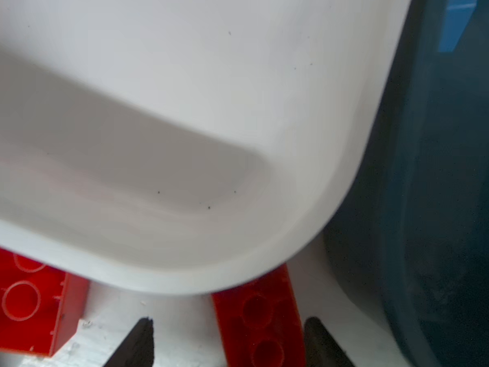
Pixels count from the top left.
[request] In tool terms, how much left/right and up/down until the tool tip points at the white container at (110, 99)? Report lengths in meters. Return JSON. Use signs: + is right and down.
[reply] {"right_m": -0.054, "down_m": -0.059}
[request] How far forward of the tool tip is the white container at (110, 99), along the tool axis? Report lengths in meters. Return JSON.
[reply] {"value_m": 0.068}
[request] How far must the jaws travel forward to reach the level of the red lego at (257, 313)? Report lengths in meters. Return JSON.
[reply] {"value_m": 0.015}
[request] how far left or right do the fingers have to go to be in line with the red lego at (257, 313)
Report lengths in meters. Return JSON. Positive means right.
[reply] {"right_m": 0.012}
